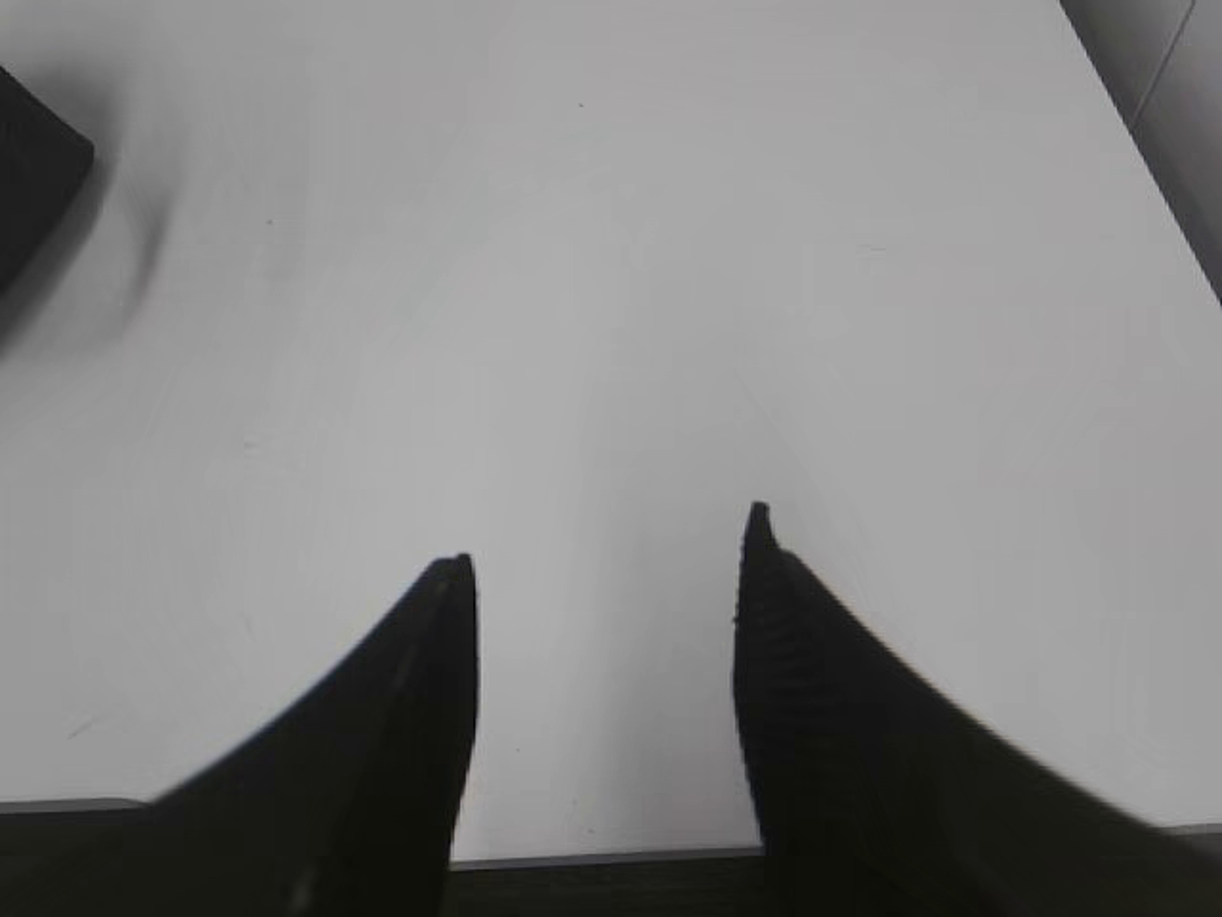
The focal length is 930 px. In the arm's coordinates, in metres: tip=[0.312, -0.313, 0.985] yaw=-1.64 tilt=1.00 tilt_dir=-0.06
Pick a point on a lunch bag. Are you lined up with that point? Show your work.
Lunch bag: at (31, 182)
Spot straight below the gripper: (608, 868)
Offset right in the image ≈ -0.267 m
Offset up in the image ≈ 0.297 m
Image right, in the arm's axes = (cos(yaw), sin(yaw)) = (cos(-1.64), sin(-1.64)) = (-0.069, -0.998)
Image up, in the arm's axes = (-sin(yaw), cos(yaw)) = (0.998, -0.069)
Move = offset right × image right + offset up × image up = -0.267 × (-0.069, -0.998) + 0.297 × (0.998, -0.069) = (0.315, 0.246) m
Target = tip + move = (0.312, -0.313) + (0.315, 0.246) = (0.627, -0.067) m
Distance to move = √(0.315² + 0.246²) = 0.400 m
Lined up (within 0.02 m)? 0.400 ≥ 0.02, so no
